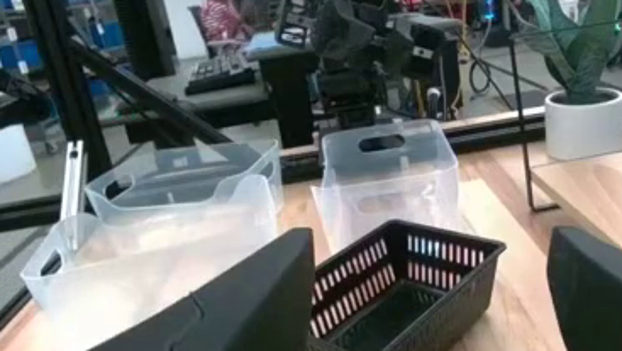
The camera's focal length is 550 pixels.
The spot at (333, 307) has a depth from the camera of 43.2 cm.
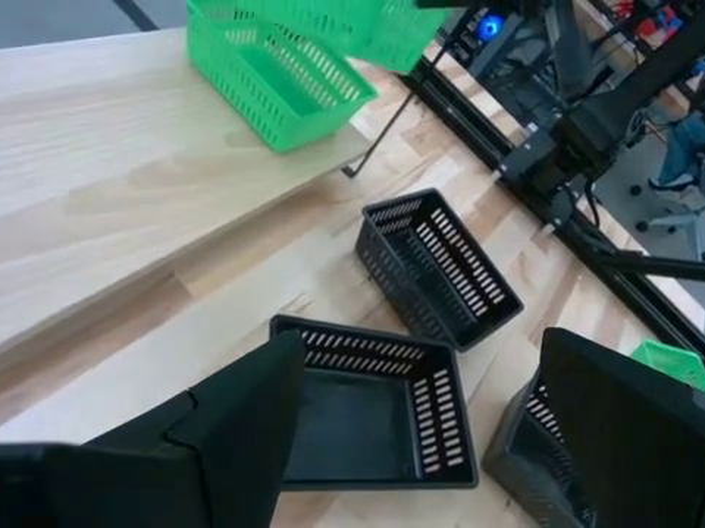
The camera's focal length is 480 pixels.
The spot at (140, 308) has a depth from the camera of 34.6 cm.
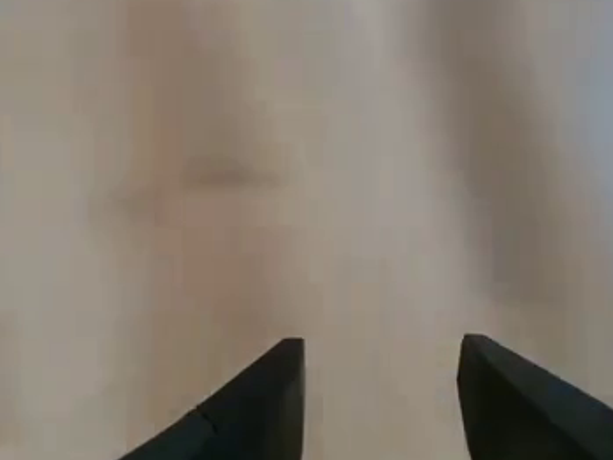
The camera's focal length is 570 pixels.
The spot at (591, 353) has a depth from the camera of 22.6 cm.
